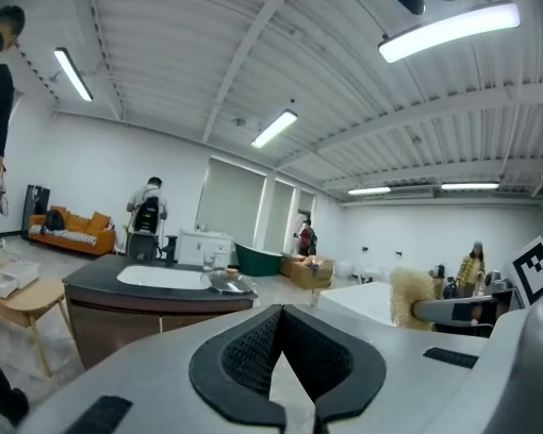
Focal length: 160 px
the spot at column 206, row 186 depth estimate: 12.0 feet
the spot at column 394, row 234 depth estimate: 13.3 feet
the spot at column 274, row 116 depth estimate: 8.1 feet
